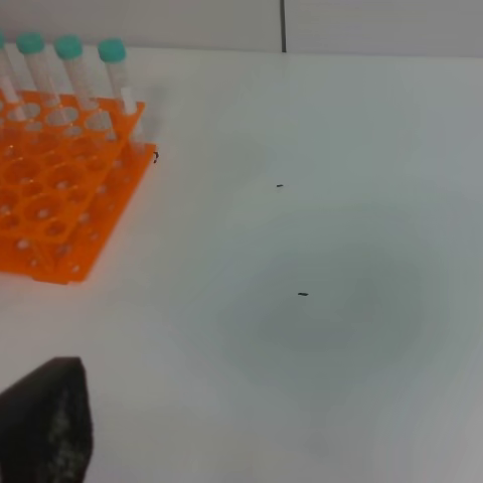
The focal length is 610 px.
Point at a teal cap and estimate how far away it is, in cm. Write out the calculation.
Pixel: (111, 49)
Edge pixels: (98, 50), (125, 50)
Apparent span = 125 − 98 = 27 px
Real span ≈ 2.1 cm
Depth = focal length × real span ÷ apparent span = 610 × 2.1 ÷ 27 = 47.4 cm
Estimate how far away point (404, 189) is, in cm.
54.7
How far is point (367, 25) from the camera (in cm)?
66.9
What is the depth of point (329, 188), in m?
0.549
